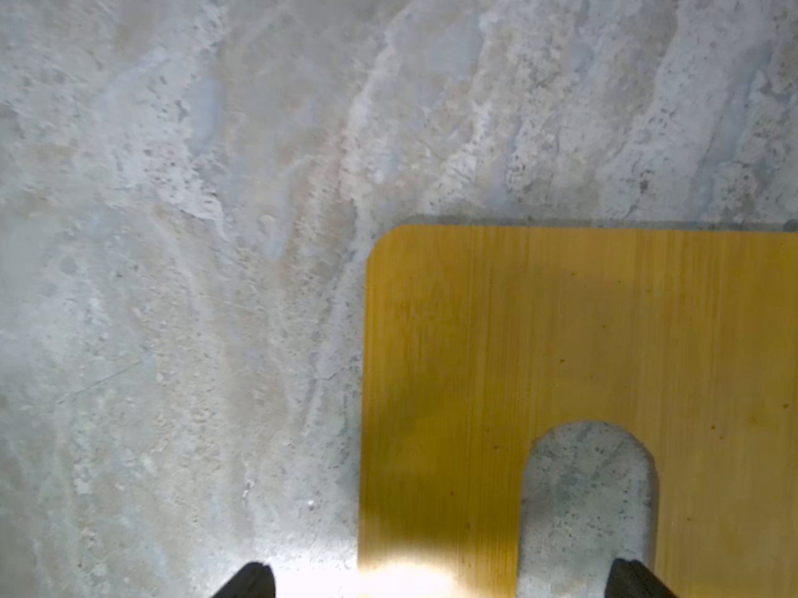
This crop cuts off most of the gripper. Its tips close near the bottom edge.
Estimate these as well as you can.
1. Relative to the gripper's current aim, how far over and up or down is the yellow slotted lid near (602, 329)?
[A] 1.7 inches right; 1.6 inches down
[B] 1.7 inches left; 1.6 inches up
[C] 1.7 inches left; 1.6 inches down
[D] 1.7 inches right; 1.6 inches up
D
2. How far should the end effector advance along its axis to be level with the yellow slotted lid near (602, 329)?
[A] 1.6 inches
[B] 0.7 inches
A
